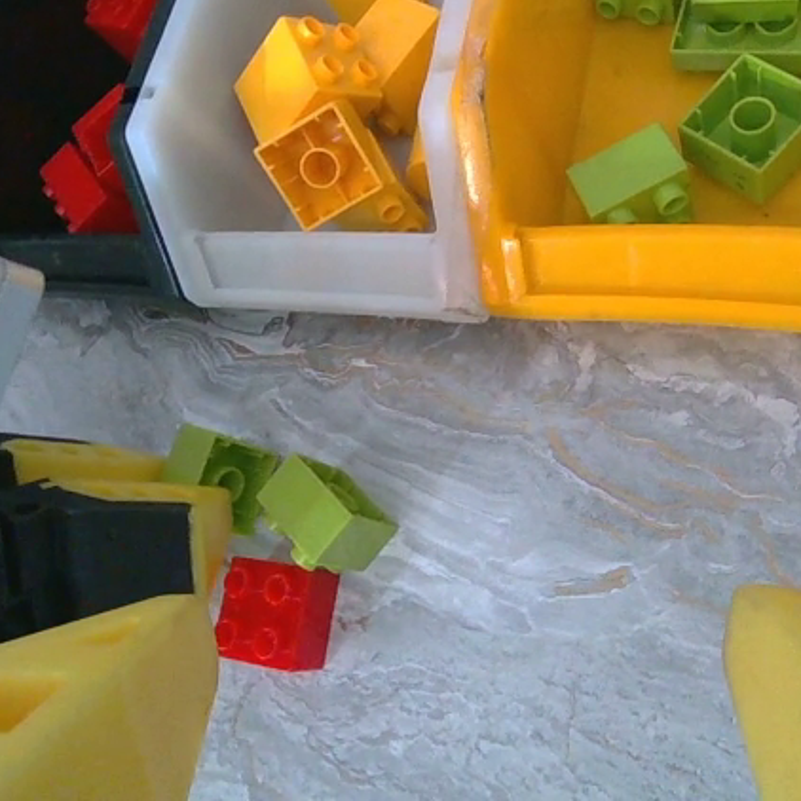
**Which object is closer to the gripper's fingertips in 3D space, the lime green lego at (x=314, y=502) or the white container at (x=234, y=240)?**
The lime green lego.

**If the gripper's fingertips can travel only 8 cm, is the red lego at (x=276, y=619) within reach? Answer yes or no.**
No.

